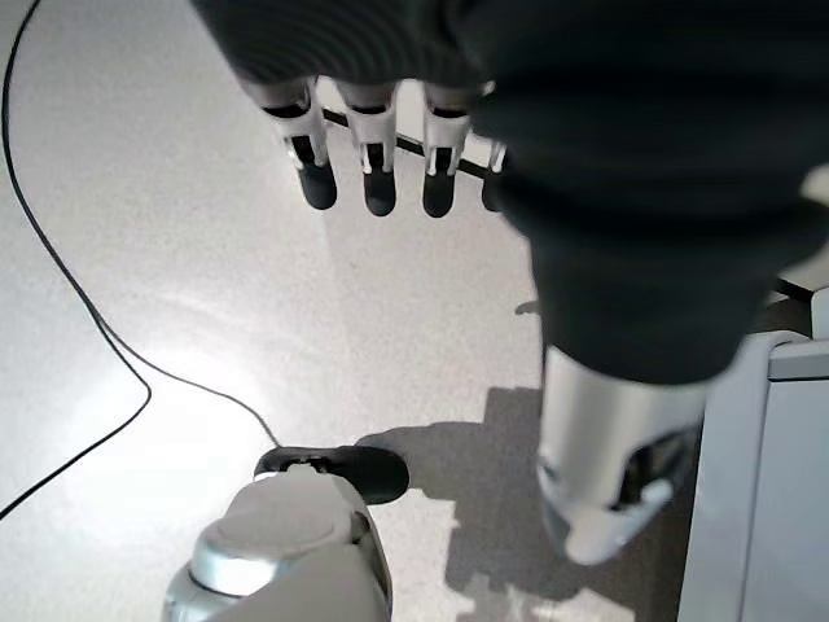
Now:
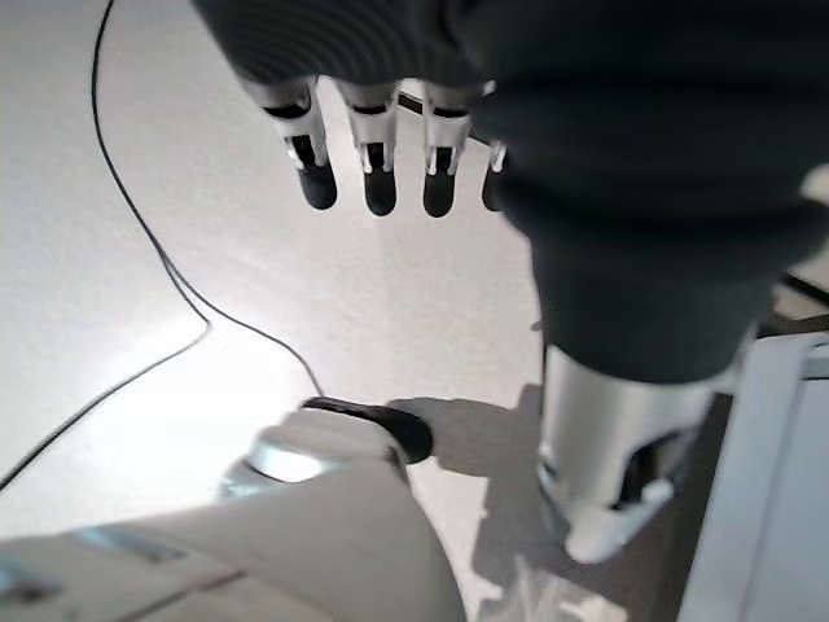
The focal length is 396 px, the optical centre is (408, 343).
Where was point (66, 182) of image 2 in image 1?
out of view
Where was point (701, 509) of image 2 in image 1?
[683, 513]
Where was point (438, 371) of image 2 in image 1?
[407, 400]
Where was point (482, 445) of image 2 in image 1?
[460, 473]
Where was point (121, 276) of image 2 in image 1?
[50, 336]
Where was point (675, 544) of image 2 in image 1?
[662, 552]
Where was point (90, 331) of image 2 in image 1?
[21, 400]
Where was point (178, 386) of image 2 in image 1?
[125, 451]
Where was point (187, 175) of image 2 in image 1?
[115, 217]
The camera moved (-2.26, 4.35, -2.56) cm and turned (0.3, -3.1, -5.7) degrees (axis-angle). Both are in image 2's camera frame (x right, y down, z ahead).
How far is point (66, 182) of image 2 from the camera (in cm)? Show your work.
Match in image 1: out of view, so can't triangulate
Depth by eye ≈ 59.6 cm
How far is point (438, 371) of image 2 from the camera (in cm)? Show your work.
Match in image 1: (407, 400)
Lens distortion: small
With the camera's turn undone = (407, 400) rotated by (-0.3, 3.1, 5.7) degrees = (423, 403)
Disparity in y = 403 − 371 = 32 px
Pixels from centre = 403 − 343 = 60 px
Depth = (focal length × move down − pixels from centre × move ahead) / disparity = (396 × 4.35 − 60 × (-2.56)) / 32 = (1722.6 − (-153.6)) / 32 = 1876.2 / 32 = 58.6 cm
